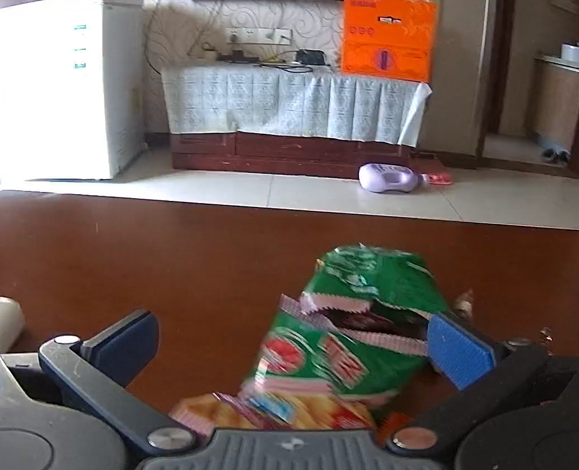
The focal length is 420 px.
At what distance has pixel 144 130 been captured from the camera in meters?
2.273

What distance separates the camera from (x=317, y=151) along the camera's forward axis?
1.948 meters

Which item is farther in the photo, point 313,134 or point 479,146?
point 479,146

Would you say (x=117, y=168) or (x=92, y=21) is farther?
(x=117, y=168)

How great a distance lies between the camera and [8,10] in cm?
137.3

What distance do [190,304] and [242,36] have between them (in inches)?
81.20

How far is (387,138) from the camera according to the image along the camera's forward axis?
1.872 meters

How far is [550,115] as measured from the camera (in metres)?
2.892

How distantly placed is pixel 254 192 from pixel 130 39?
101.4 cm

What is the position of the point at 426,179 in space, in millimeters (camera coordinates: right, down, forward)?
(660, -265, 1914)

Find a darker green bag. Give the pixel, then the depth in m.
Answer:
(373, 281), 0.307 m

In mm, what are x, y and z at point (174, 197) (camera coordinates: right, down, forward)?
(-493, -159, 1724)

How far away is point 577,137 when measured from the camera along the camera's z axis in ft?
7.920

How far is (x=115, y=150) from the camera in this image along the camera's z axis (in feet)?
5.998

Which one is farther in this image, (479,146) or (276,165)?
(479,146)

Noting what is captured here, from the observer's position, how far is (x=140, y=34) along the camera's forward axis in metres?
1.925

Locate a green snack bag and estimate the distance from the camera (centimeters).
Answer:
(329, 353), 23.8 centimeters

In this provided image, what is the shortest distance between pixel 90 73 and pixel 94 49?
111 millimetres

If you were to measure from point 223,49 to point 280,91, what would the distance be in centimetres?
58.4
